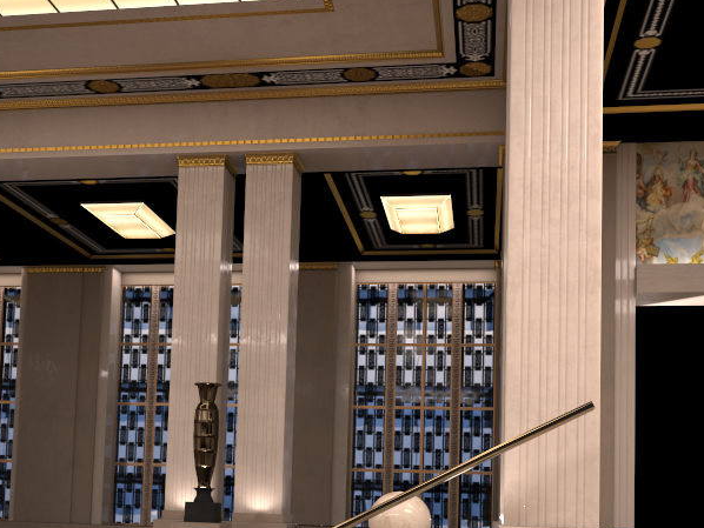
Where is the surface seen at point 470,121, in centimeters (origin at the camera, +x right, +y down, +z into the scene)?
(164, -195, 1513)

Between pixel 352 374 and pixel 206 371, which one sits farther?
pixel 352 374

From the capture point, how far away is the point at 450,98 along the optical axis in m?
15.3

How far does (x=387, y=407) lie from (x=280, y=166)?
791 cm

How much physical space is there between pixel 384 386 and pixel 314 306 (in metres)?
2.25

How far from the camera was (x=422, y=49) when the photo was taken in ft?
47.5

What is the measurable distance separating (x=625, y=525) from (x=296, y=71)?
767 centimetres

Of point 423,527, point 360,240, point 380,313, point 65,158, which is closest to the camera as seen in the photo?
point 423,527

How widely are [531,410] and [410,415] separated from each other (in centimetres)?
1398

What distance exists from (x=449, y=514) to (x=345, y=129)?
369 inches

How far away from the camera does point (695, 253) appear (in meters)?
14.5

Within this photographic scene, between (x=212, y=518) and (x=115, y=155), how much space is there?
586 centimetres

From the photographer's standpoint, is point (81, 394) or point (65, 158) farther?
point (81, 394)

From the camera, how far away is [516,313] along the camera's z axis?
810 cm

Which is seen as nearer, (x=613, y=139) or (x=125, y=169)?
(x=613, y=139)

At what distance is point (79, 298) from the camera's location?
74.1 feet

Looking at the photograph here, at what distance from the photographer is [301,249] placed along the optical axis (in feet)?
69.1

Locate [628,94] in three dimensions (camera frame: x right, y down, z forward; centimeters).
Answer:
(345, -208, 1377)

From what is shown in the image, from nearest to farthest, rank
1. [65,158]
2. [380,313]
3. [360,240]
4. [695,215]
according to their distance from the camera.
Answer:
[695,215] → [65,158] → [360,240] → [380,313]

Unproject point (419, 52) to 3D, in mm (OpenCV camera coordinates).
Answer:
(882, -2777, 14507)

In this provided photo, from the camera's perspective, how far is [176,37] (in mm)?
14149

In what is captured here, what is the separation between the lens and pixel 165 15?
13.6 meters

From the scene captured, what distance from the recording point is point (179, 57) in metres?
14.7
